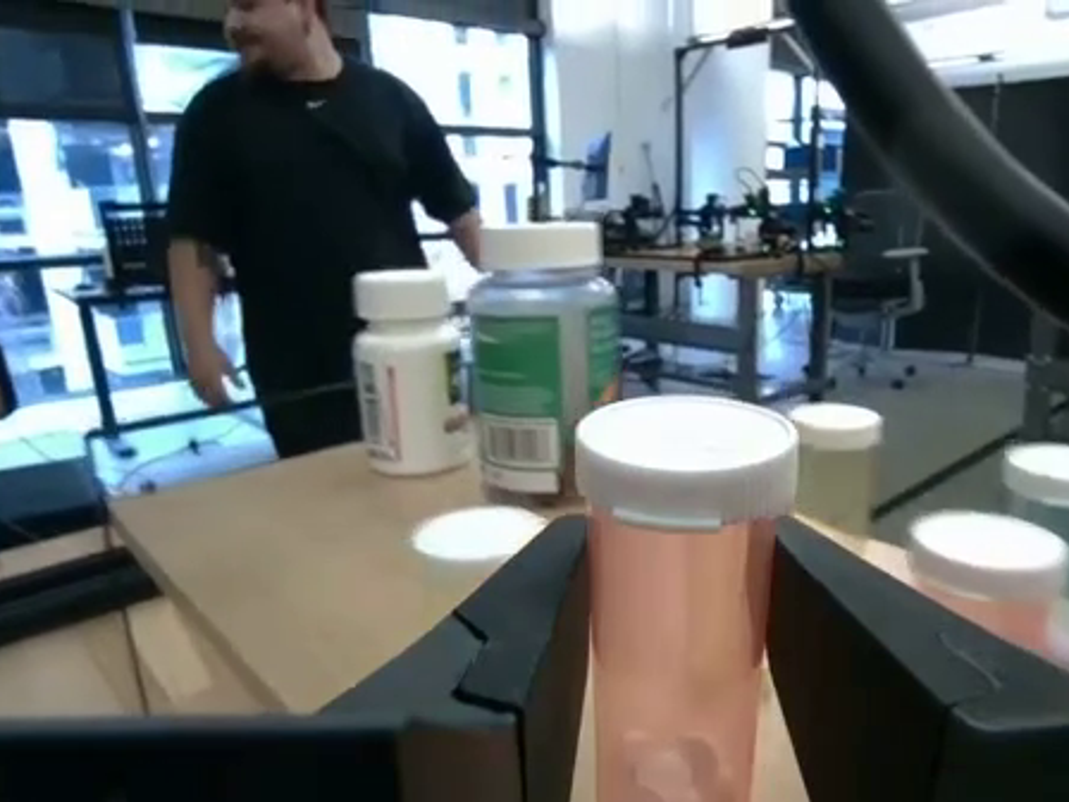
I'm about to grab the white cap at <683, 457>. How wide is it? Roughly 2.6 centimeters.
